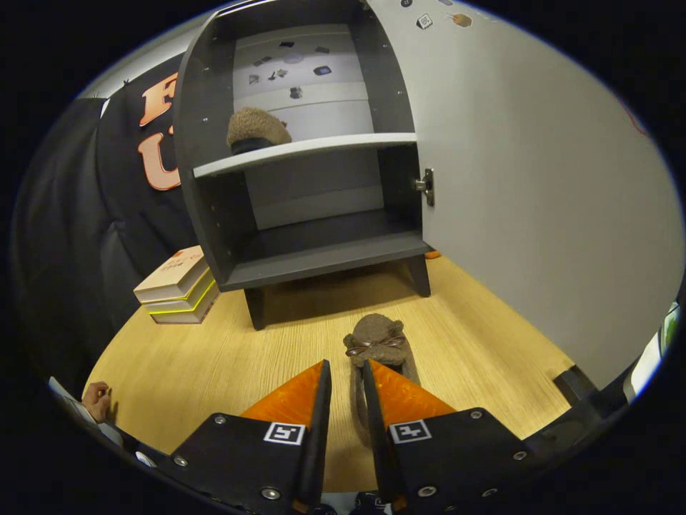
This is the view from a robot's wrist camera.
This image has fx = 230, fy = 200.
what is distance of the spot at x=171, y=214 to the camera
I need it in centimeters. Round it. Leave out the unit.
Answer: 64
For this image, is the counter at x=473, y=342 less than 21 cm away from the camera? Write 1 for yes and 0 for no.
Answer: 0
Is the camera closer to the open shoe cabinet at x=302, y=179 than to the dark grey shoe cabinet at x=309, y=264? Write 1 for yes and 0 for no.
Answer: 0
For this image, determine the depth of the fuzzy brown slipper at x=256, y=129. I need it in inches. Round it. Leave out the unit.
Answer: 10
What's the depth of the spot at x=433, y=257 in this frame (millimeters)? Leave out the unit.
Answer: 515
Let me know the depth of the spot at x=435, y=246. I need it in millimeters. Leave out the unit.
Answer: 313
